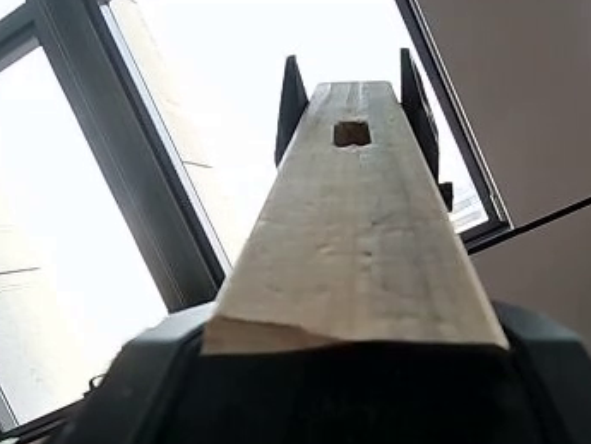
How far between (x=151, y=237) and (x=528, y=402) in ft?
6.024

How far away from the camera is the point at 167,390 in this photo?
0.074 meters

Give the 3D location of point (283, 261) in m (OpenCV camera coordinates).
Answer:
(-0.002, 0.007, 0.098)

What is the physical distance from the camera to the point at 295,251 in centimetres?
10.1

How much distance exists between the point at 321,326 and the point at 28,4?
2.188 metres

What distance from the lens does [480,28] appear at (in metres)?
1.415

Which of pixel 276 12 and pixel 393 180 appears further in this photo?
pixel 276 12

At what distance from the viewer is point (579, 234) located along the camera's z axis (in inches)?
51.14

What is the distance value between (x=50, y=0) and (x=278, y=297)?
210.9 cm

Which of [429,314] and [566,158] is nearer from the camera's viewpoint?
[429,314]

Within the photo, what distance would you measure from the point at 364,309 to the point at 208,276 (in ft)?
5.632

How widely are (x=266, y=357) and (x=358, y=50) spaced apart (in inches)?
65.79

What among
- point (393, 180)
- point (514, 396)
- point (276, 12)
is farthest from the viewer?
point (276, 12)

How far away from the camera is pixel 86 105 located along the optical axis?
1.882 metres

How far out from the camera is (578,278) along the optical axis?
4.255ft

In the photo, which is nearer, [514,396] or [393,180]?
[514,396]

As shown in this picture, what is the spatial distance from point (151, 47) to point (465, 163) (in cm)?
111.4

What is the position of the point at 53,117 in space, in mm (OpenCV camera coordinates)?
(-835, -356, 2031)

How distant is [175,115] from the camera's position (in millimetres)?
1886

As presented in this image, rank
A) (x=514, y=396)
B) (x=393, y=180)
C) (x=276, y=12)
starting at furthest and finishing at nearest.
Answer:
(x=276, y=12)
(x=393, y=180)
(x=514, y=396)

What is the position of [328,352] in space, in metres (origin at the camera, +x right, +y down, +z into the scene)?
(0.005, 0.019, 0.075)

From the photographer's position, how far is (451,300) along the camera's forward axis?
8.3 cm

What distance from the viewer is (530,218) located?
4.503 feet
